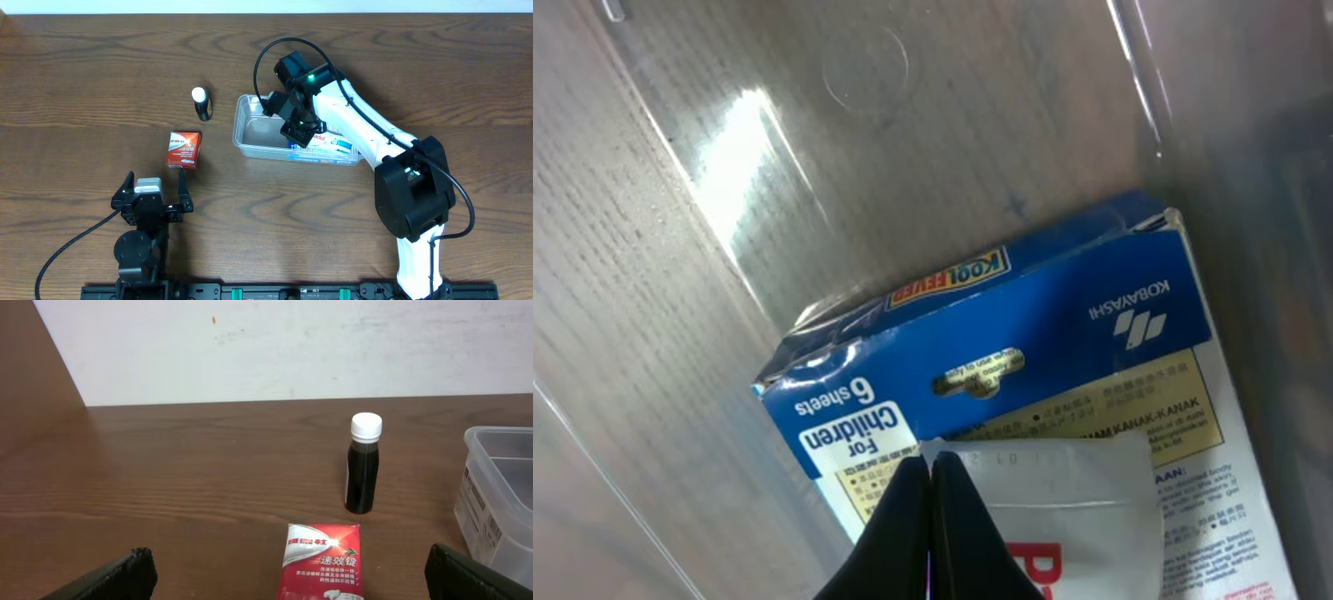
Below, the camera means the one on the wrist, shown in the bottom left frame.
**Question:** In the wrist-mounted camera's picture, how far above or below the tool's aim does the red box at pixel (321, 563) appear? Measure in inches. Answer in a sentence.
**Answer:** The vertical component of the red box at pixel (321, 563)'s offset from the gripper axis, in the wrist image, is 3.6 inches down.

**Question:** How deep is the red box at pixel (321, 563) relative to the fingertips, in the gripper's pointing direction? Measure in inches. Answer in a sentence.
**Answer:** Ignoring sideways offset, the red box at pixel (321, 563) is ahead of the fingertips along the tool axis by 3.4 inches.

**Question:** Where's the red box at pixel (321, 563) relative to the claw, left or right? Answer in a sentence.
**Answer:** The red box at pixel (321, 563) lies to the gripper's right.

